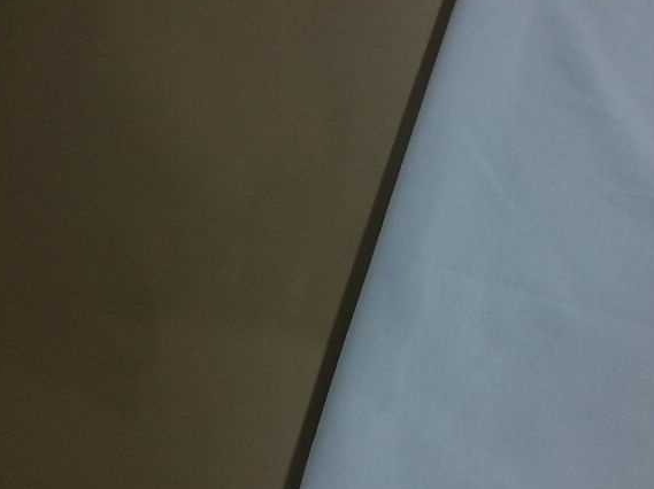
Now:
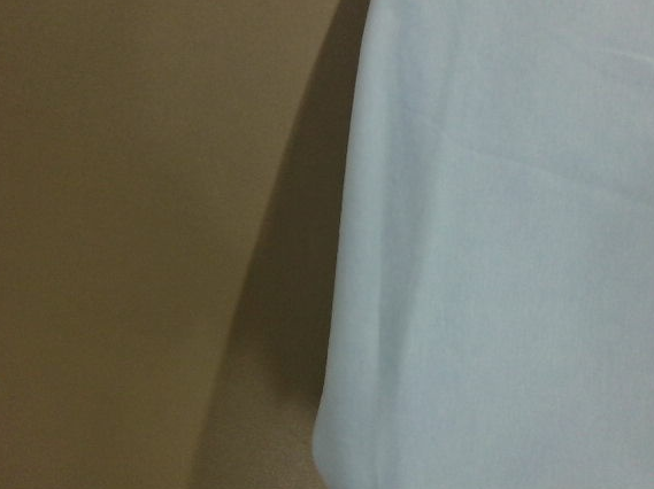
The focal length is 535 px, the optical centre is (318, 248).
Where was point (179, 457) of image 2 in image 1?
out of view
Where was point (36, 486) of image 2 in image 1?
out of view
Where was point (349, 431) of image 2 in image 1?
out of view
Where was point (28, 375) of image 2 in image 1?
out of view
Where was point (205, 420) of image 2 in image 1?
out of view
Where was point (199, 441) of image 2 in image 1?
out of view
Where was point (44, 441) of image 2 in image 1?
out of view
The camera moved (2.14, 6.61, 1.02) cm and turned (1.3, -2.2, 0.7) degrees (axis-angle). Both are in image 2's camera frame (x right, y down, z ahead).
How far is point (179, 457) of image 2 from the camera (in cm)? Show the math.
In image 1: out of view, so can't triangulate
Depth by eye ~ 18.8 cm
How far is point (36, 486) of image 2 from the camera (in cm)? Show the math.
In image 1: out of view, so can't triangulate
Depth by eye ~ 18.2 cm
